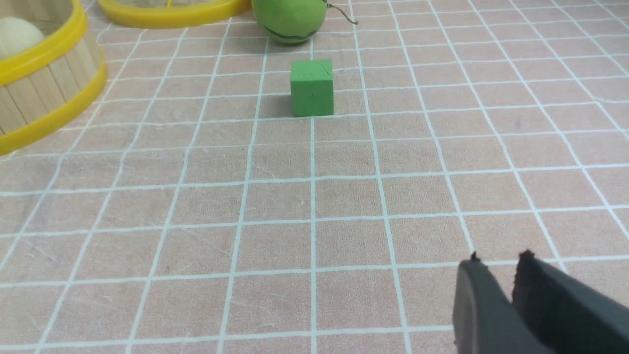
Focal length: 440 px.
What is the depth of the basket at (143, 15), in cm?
52.5
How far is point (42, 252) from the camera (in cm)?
28.5
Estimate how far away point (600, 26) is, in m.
0.480
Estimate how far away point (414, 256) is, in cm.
27.1
